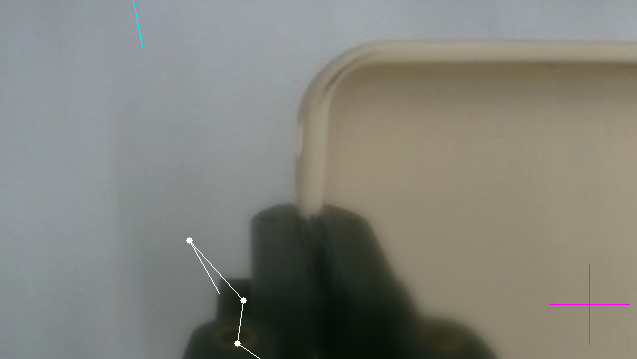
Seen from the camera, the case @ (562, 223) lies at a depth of 13.9 centimetres.
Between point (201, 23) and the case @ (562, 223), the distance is 14.0 centimetres.
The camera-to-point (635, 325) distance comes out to 14.9 centimetres.
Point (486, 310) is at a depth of 14.2 centimetres.
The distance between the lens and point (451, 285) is 13.9 centimetres.
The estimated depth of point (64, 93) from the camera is 17.6 centimetres.
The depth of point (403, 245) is 13.4 centimetres.
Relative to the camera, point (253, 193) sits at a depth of 19.0 centimetres.
